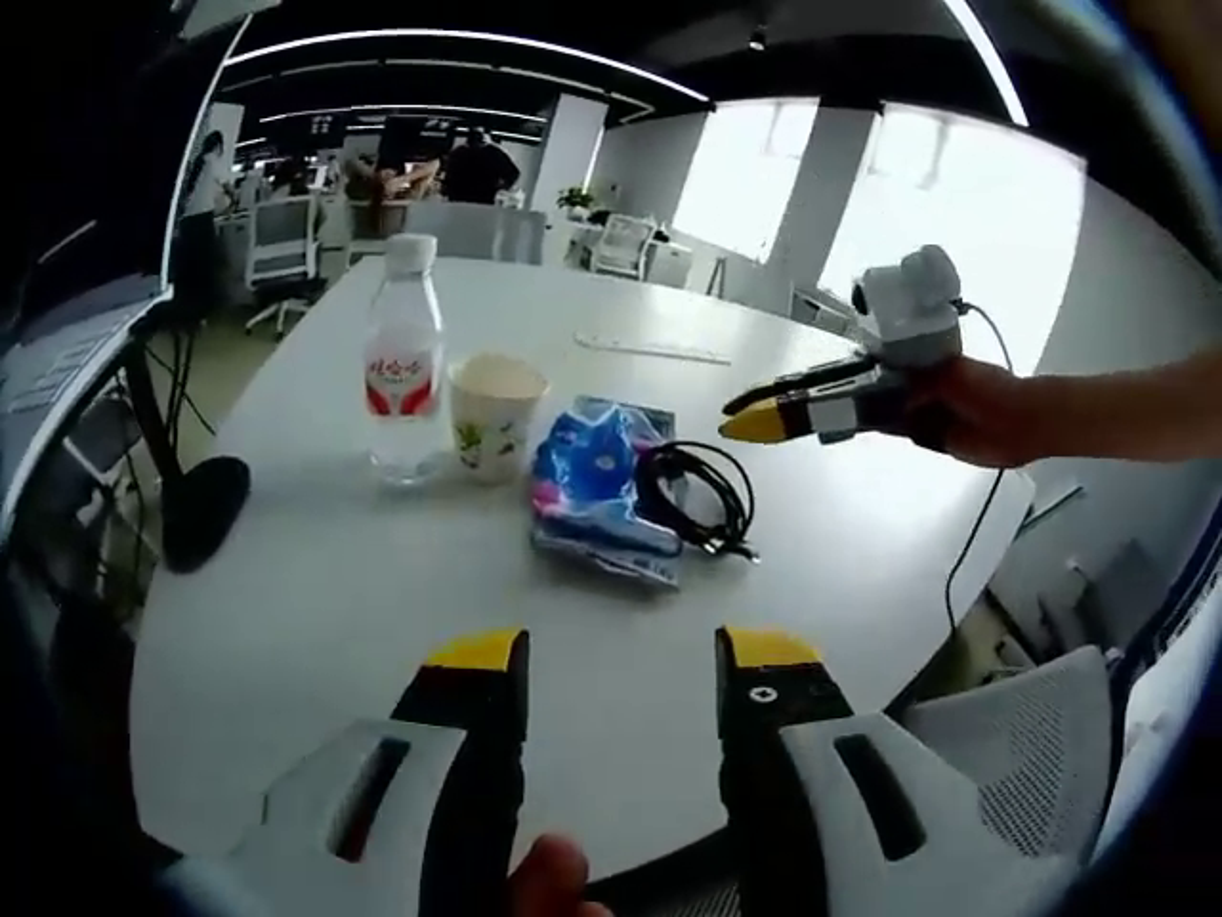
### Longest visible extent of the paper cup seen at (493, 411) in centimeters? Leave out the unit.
9.3

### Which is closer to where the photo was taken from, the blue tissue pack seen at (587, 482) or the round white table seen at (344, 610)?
round white table

